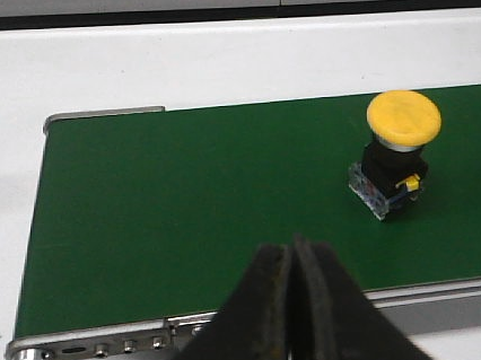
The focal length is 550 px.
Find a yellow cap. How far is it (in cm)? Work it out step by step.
Location: (402, 116)
Edge pixels: (367, 118), (440, 118)
Size in the image = 440 - 367 = 73 px
True size ~ 3.6 cm
Distance from the camera = focal length * true size / size in the image = 550 * 3.6 / 73 = 27.1 cm
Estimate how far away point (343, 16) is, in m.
0.563
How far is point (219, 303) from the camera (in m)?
0.295
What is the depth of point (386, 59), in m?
0.525
